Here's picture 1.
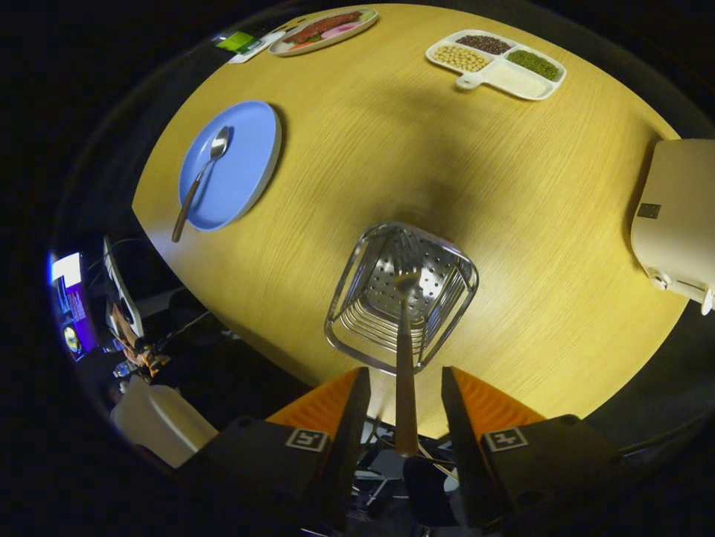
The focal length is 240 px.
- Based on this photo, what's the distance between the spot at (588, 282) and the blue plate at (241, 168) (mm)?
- Between the spot at (588, 282) and the blue plate at (241, 168), the distance is 442 mm.
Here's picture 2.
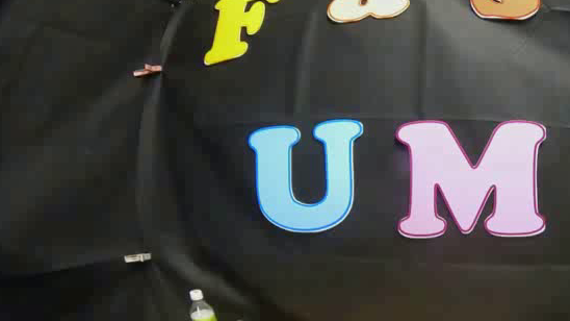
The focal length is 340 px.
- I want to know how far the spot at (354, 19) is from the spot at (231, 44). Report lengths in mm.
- The spot at (354, 19) and the spot at (231, 44) sit about 438 mm from each other.
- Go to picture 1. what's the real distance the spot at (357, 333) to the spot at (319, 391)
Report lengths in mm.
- The estimated distance from the spot at (319, 391) to the spot at (357, 333) is 151 mm.
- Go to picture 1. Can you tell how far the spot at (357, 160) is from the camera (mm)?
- The camera is separated from the spot at (357, 160) by 228 mm.
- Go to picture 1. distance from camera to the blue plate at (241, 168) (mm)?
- Relative to the camera, the blue plate at (241, 168) sits at a depth of 271 mm.
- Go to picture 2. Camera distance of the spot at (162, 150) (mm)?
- Seen from the camera, the spot at (162, 150) lies at a depth of 1211 mm.
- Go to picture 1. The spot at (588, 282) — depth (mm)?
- The estimated depth of the spot at (588, 282) from the camera is 170 mm.
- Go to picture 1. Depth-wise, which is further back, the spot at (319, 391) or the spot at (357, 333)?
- Seen from the camera, of the spot at (319, 391) and the spot at (357, 333) the further one is the spot at (357, 333).
